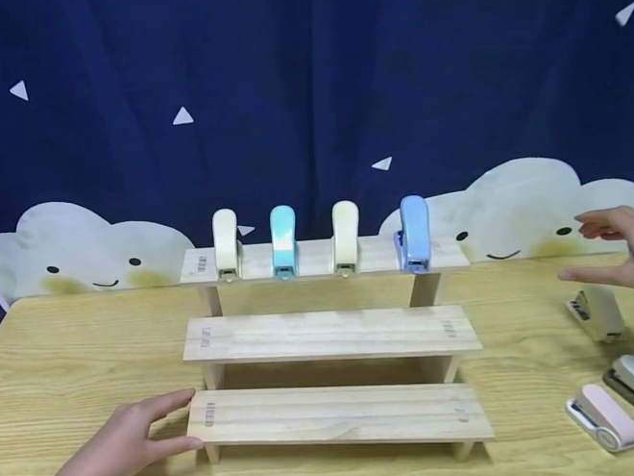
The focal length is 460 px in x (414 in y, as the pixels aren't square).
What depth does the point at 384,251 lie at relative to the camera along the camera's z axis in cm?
51.5

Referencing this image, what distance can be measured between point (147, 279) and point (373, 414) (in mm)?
410

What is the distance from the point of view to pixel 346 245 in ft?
1.53

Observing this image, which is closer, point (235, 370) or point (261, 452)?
point (261, 452)

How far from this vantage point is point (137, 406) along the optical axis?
1.336 feet

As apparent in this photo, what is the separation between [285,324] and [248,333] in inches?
1.61

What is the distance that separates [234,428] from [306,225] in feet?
1.03

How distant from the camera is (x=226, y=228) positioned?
0.47 metres

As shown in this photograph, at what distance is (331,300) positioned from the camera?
68.5 centimetres

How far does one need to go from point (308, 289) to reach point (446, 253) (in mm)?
258

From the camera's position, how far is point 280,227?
0.48m

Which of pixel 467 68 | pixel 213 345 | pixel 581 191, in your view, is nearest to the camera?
pixel 213 345

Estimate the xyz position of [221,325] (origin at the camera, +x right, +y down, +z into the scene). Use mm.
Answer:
(-102, 106, 490)

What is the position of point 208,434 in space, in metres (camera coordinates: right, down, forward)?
(-0.106, 0.220, 0.436)

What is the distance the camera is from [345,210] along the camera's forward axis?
1.595 feet

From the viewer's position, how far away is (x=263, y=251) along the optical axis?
1.670 feet

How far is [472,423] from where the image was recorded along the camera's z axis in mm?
466

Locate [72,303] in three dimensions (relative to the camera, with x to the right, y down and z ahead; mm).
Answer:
(-394, 117, 682)

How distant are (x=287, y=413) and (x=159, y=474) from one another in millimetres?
159

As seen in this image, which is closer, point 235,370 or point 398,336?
point 398,336

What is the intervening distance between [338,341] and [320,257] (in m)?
0.10

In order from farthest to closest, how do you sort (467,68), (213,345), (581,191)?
(581,191), (467,68), (213,345)

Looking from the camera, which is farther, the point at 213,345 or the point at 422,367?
the point at 422,367
